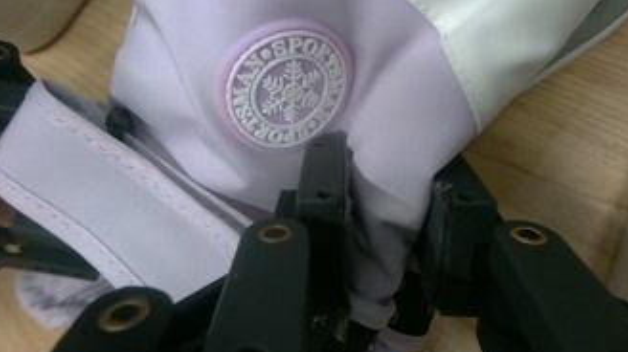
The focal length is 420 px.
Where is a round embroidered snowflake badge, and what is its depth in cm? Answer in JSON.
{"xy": [286, 88], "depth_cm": 8.3}
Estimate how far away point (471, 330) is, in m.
0.12
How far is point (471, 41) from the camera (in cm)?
7.4
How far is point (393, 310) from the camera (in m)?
0.09
